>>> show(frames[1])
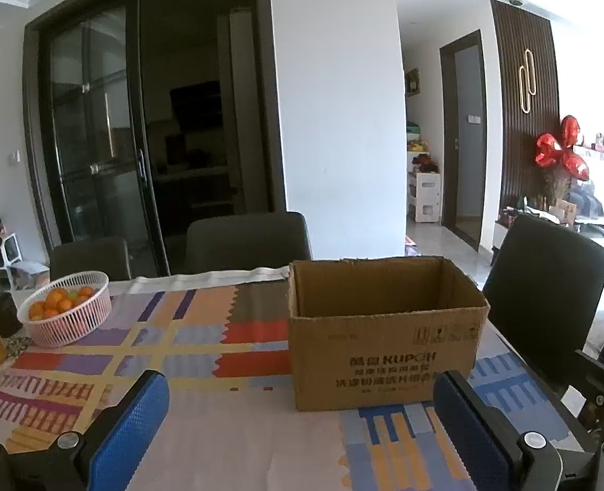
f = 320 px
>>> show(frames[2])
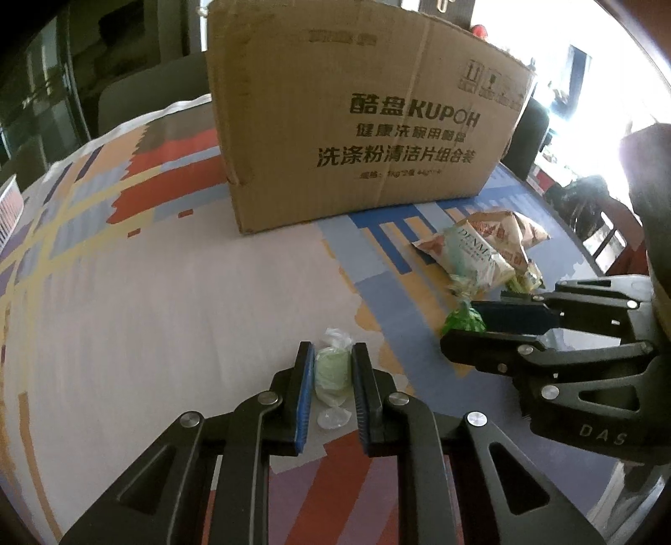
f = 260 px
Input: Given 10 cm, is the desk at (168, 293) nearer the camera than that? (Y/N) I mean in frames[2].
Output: N
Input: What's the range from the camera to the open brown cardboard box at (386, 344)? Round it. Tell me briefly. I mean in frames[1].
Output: I'd say 33 cm.
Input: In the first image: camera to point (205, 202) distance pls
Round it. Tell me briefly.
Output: The camera is 189 cm from point (205, 202).
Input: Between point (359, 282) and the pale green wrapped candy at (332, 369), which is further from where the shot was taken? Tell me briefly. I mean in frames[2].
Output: That's point (359, 282).
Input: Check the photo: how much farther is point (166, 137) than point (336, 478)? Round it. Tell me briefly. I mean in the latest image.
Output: Around 17 cm deeper.
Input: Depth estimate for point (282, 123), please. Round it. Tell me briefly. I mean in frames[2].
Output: Roughly 11 cm from the viewpoint.
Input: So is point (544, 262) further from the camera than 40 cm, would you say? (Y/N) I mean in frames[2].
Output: N
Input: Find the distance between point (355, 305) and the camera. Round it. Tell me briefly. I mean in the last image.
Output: About 15 cm from the camera.
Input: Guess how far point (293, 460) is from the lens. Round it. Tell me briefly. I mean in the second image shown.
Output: 10 cm from the camera.
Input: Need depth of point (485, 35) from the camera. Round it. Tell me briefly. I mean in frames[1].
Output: The camera is 198 cm from point (485, 35).
